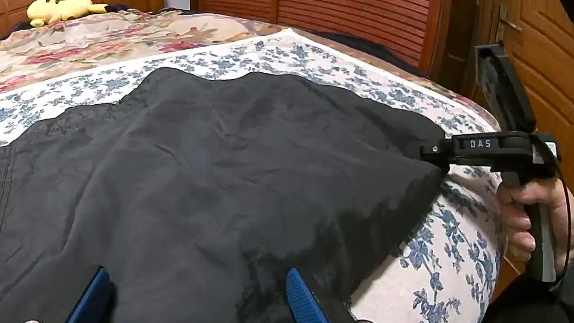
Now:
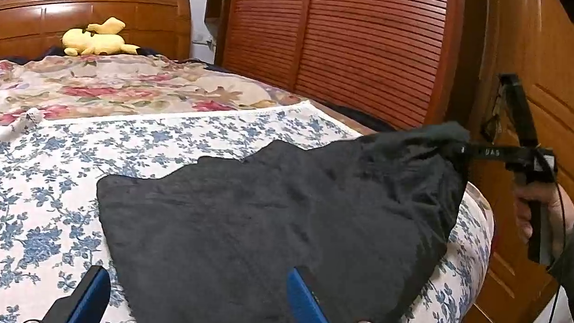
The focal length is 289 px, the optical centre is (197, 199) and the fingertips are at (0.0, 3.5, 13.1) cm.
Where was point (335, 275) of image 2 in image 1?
[320, 233]
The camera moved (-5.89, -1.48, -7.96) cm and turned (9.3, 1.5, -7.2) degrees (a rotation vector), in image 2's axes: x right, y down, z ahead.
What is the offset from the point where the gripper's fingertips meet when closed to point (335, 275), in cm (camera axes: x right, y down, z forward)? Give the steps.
Match in image 1: (320, 233)
Lens distortion: too large to triangulate
Depth ≈ 23.1 cm
Right of the camera ≈ 12.4 cm
Down from the camera ≈ 6.7 cm
Offset = (right, down, depth) - fingertips = (12.4, 6.7, 23.1) - (0.0, 3.5, 13.1) = (12.4, 3.2, 10.0) cm
Would closing now pinch that exact spot? no
